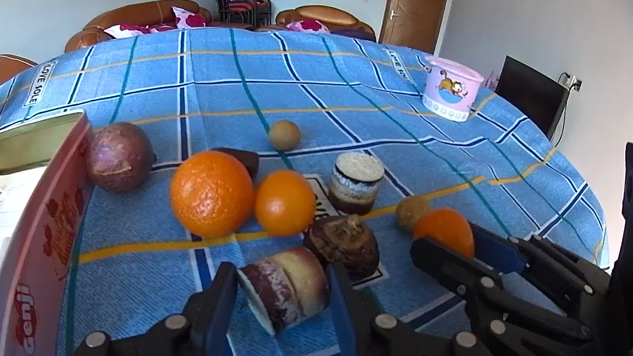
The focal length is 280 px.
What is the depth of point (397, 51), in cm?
46.8
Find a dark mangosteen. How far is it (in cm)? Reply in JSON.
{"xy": [342, 241], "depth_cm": 13.2}
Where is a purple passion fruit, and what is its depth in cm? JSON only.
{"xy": [120, 156], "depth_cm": 14.4}
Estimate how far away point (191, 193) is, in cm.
13.2
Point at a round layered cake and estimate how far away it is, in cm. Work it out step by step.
Position in the image: (355, 182)
Edges: (331, 175), (378, 190)
Span in the image = √((378 - 331)² + (190 - 175)²) = 49 px
Real span ≈ 3.1 cm
Distance = focal length × real span / span in the image = 280 × 3.1 / 49 = 17.7 cm
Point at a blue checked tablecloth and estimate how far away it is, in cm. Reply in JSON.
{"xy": [378, 109], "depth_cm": 31.7}
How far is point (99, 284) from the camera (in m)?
0.116
